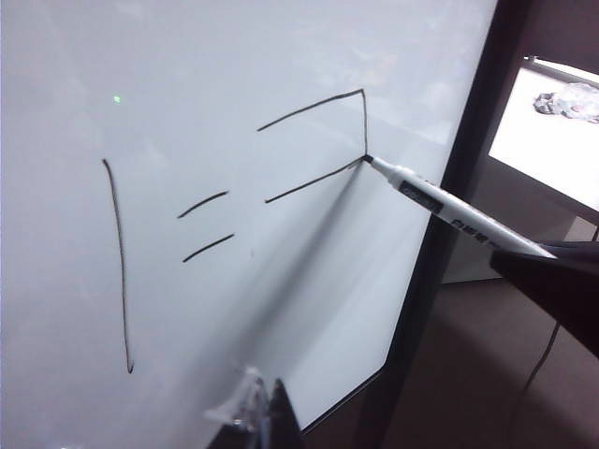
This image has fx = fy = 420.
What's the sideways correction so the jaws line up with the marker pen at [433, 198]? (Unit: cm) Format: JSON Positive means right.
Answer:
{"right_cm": 8.3}
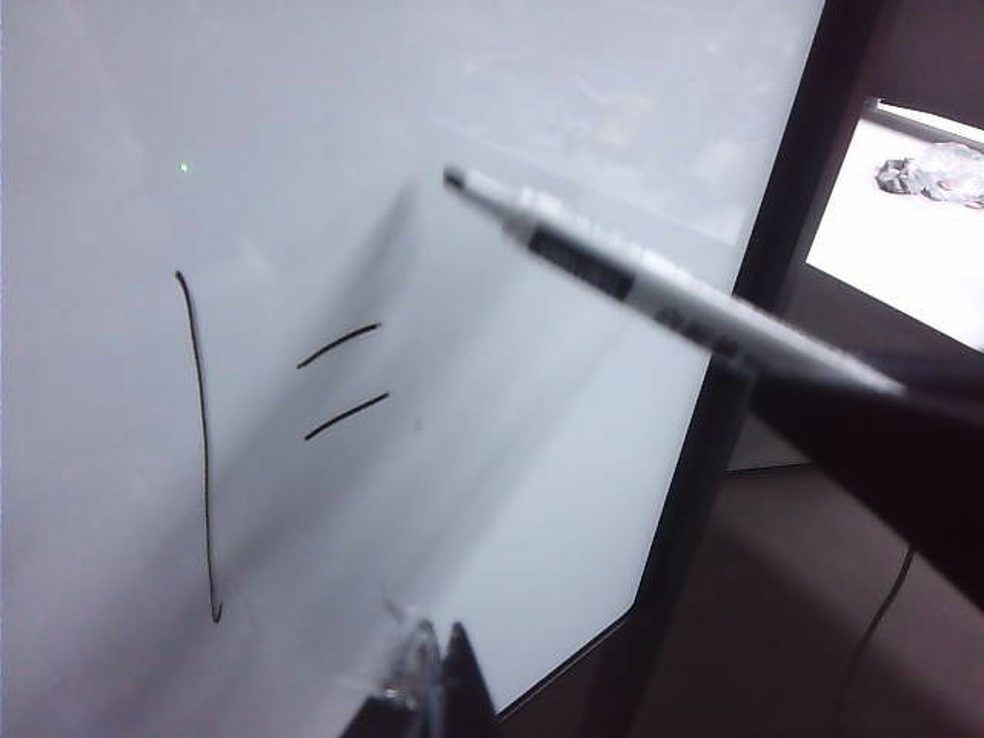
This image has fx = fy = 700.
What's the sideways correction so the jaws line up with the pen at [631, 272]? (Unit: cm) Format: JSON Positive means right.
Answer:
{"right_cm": 3.8}
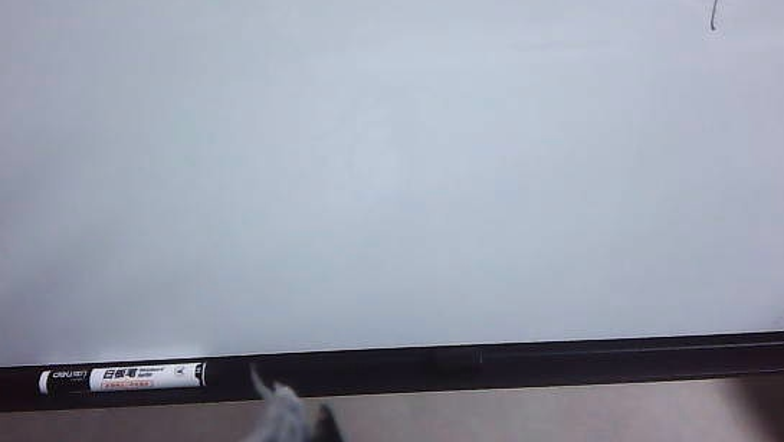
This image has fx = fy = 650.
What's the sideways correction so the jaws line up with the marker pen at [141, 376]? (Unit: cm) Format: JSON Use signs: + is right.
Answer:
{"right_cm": -14.7}
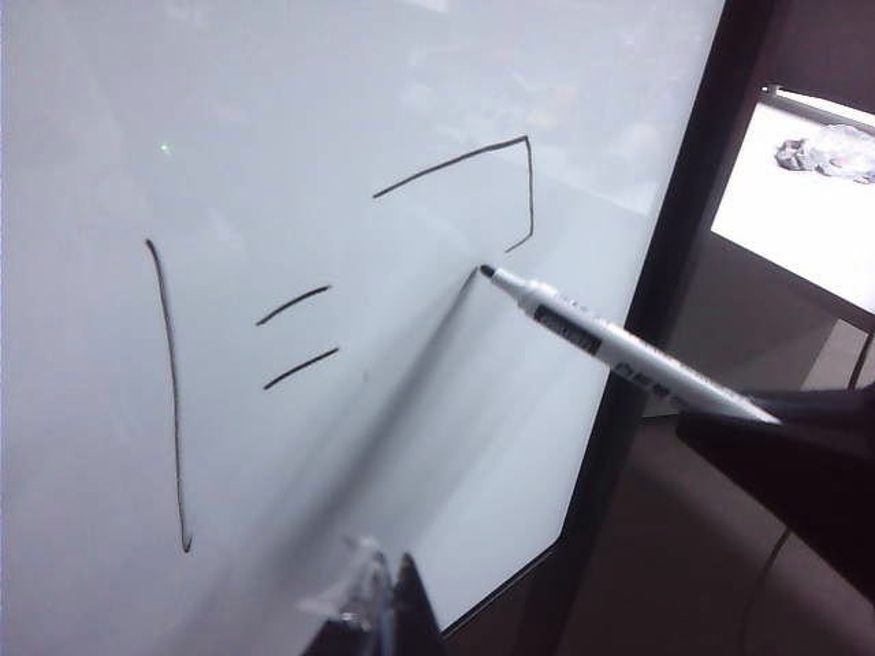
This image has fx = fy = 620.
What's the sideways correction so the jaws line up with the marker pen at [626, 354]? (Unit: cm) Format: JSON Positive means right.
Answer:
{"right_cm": 7.5}
